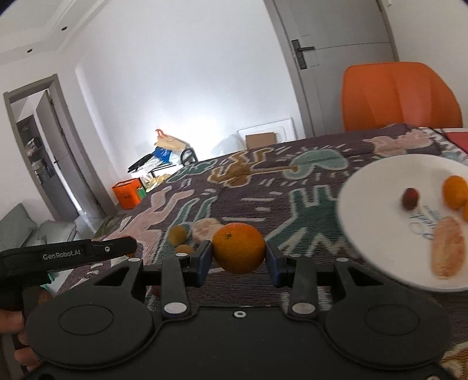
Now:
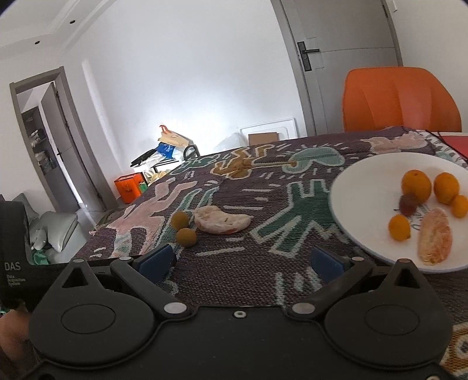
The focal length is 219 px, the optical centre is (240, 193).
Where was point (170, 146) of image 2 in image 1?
[166, 150]
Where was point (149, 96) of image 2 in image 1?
[143, 100]
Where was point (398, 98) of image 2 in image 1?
[398, 94]
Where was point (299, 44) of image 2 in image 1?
[293, 42]
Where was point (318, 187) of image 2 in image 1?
[323, 195]
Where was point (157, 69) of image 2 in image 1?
[150, 73]
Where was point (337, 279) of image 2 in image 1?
on the gripper
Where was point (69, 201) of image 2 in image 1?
[67, 209]
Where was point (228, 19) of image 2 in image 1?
[221, 19]
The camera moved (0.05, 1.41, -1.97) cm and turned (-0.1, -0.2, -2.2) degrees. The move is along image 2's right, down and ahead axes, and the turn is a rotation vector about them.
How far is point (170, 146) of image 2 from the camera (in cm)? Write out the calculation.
In image 1: (166, 150)
Lens distortion: small
Corrected for the turn = (166, 150) rotated by (0.1, 0.2, 2.2) degrees = (169, 147)
Shift in x = 169 − 170 = -1 px, too small to triangulate
Estimated depth ≈ 186.9 cm
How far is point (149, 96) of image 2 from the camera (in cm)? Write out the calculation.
In image 1: (143, 100)
Lens distortion: too large to triangulate
Estimated depth ≈ 186.8 cm
